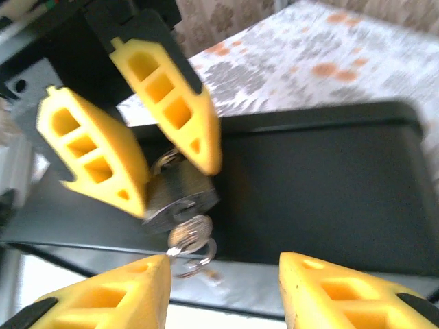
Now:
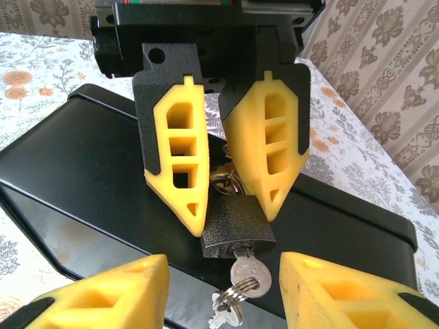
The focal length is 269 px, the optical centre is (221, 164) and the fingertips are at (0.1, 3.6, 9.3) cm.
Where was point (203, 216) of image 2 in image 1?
[138, 196]
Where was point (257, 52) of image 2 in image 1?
[92, 31]
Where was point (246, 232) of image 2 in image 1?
[180, 193]
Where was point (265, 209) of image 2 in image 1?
[196, 164]
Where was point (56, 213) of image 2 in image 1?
[64, 248]
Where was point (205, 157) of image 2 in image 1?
[107, 145]
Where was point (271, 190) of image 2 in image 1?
[190, 143]
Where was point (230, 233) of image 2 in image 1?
[165, 201]
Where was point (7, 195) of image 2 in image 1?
[37, 249]
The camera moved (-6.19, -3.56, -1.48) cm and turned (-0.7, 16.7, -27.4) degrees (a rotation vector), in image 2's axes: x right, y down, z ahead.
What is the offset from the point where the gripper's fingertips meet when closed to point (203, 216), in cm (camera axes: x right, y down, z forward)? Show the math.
In image 1: (138, 196)
Lens distortion: small
With the camera's turn undone = (138, 196) rotated by (0.7, -16.7, 27.4) degrees = (38, 129)
Shift in x = 38 - 203 = -165 px
Pixels from centre = 38 - 221 = -183 px
Depth = (focal length * move right - pixels from centre * move ahead) / shift = (269 * (-6.19) - (-183) * (-1.48)) / (-165) = (-1665.11 - 270.84) / (-165) = -1935.95 / (-165) = 11.7 cm
Right of the camera = (x - centre x) * depth / focal length = (203 - 221) * 11.7 / 269 = -0.8 cm
Down from the camera = (y - centre y) * depth / focal length = (216 - 164) * 11.7 / 269 = 2.3 cm
Offset = (right, down, depth) - fingertips = (-0.8, 2.3, 11.7) - (0.1, 3.6, 9.3) = (-0.9, -1.3, 2.4) cm
Between the fingers? no
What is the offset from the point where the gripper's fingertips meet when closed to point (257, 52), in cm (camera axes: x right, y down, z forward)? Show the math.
In image 1: (92, 31)
Lens distortion: small
With the camera's turn undone = (92, 31) rotated by (0.7, -16.7, 27.4) degrees = (77, -68)
Shift in x = 77 - 257 = -180 px
Pixels from centre = 77 - 221 = -144 px
Depth = (focal length * move right - pixels from centre * move ahead) / shift = (269 * (-6.19) - (-144) * (-1.48)) / (-180) = (-1665.11 - 213.12) / (-180) = -1878.23 / (-180) = 10.4 cm
Right of the camera = (x - centre x) * depth / focal length = (257 - 221) * 10.4 / 269 = 1.4 cm
Down from the camera = (y - centre y) * depth / focal length = (52 - 164) * 10.4 / 269 = -4.3 cm
Offset = (right, down, depth) - fingertips = (1.4, -4.3, 10.4) - (0.1, 3.6, 9.3) = (1.3, -7.9, 1.1) cm
Between the fingers? no
